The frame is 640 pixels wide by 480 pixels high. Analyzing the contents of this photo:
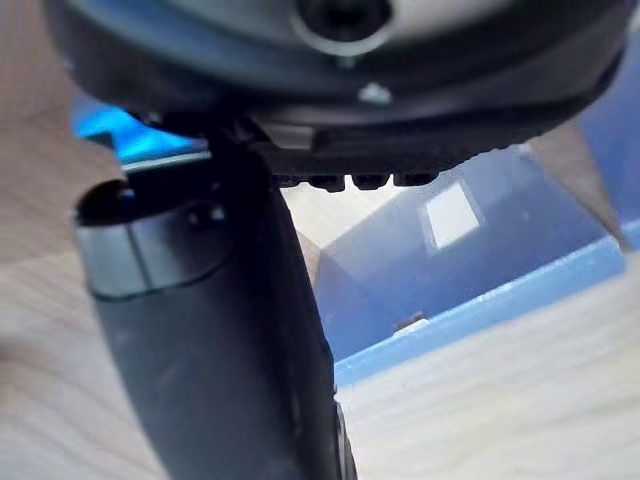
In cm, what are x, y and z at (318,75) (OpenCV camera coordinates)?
(-0.1, -2.5, 4.4)

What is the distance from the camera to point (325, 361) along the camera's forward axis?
0.239ft

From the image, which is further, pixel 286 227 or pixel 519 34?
pixel 286 227

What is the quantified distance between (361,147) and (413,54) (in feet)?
0.060

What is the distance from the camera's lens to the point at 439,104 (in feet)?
0.153

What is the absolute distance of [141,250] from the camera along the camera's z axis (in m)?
0.042

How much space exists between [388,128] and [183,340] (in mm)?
47

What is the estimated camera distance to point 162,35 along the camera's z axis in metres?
0.041

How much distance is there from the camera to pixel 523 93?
0.152 ft

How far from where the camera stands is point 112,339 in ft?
0.155

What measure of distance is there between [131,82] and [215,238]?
29 millimetres

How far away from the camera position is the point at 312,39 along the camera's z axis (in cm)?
4.1

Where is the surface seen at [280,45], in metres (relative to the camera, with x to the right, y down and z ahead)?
(-0.006, -0.027, 0.042)

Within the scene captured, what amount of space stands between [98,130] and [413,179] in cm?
8.6

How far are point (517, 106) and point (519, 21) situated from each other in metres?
0.013

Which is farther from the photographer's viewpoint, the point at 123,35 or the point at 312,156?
the point at 312,156

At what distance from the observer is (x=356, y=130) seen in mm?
52

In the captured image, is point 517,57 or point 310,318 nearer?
point 517,57

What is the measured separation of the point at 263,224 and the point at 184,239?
0.013 meters

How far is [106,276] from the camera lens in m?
0.044

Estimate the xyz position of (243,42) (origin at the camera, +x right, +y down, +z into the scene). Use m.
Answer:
(-0.011, -0.028, 0.041)
